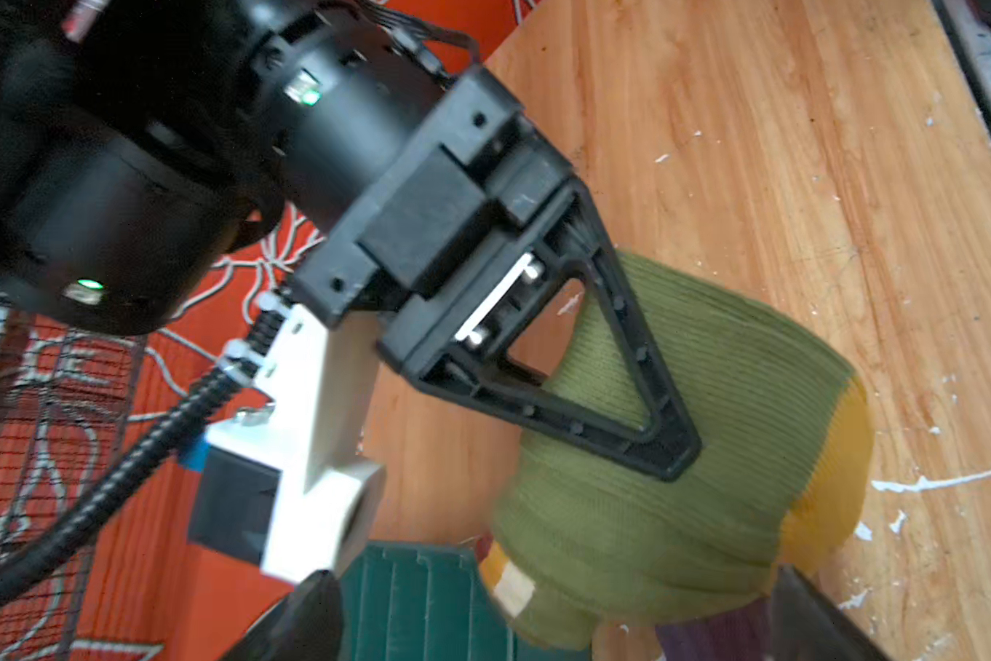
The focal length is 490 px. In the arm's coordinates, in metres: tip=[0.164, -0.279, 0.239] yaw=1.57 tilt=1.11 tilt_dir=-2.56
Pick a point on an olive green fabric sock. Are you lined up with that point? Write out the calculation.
Olive green fabric sock: at (613, 546)
Where the gripper would land, going straight down: (713, 575)
Error right in the image ~ -0.016 m
Error up in the image ~ 0.007 m
Image right, in the arm's axes = (cos(yaw), sin(yaw)) = (cos(1.57), sin(1.57)) = (0.001, 1.000)
Image up, in the arm's axes = (-sin(yaw), cos(yaw)) = (-1.000, 0.001)
Move = error right * image right + error up * image up = -0.016 * (0.001, 1.000) + 0.007 * (-1.000, 0.001) = (-0.007, -0.016) m
New position = tip + move = (0.164, -0.279) + (-0.007, -0.016) = (0.157, -0.295) m
Distance to move = sqrt((-0.007)**2 + (-0.016)**2) = 0.017 m
Lined up (within 0.02 m)? 0.017 < 0.02, so yes
